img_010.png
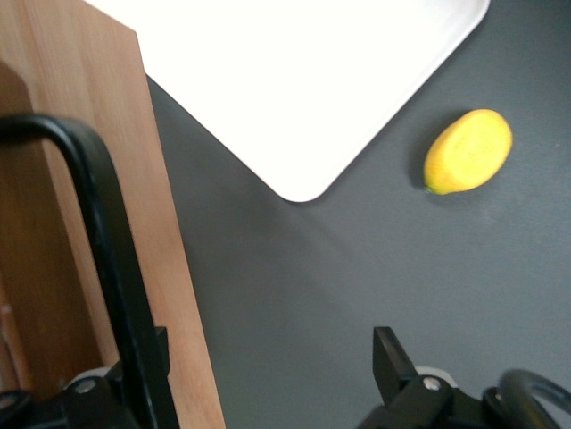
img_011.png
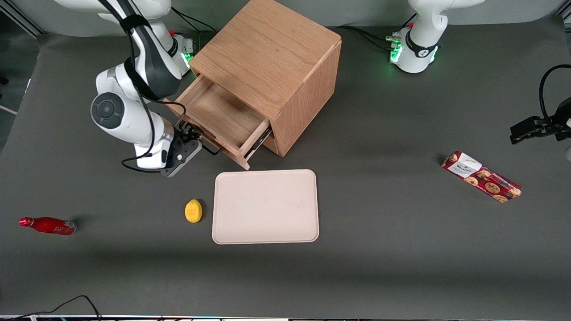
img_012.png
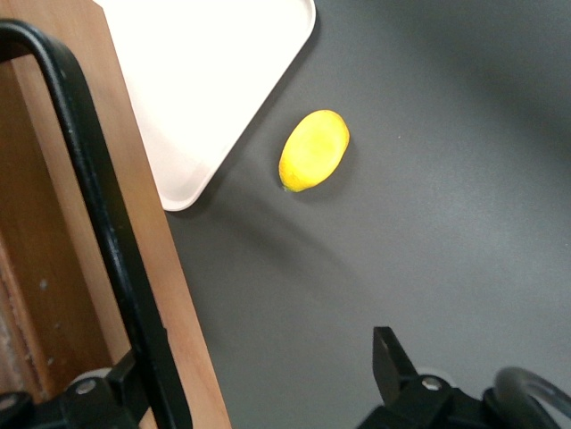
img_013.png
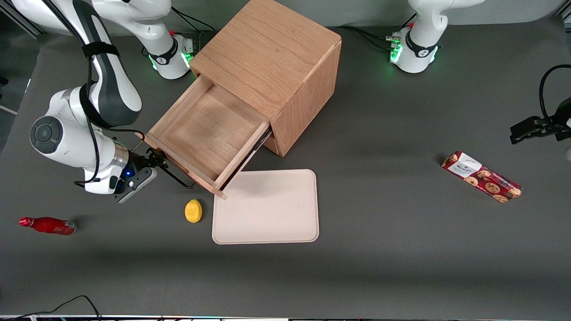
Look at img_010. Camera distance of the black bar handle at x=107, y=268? 10.1 cm.
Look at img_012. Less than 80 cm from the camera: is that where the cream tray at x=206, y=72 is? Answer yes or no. Yes.
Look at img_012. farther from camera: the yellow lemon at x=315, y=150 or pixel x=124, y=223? The yellow lemon at x=315, y=150.
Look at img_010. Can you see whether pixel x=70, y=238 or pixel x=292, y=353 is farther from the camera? Pixel x=292, y=353.
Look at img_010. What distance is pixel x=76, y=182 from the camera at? 9.9 cm.
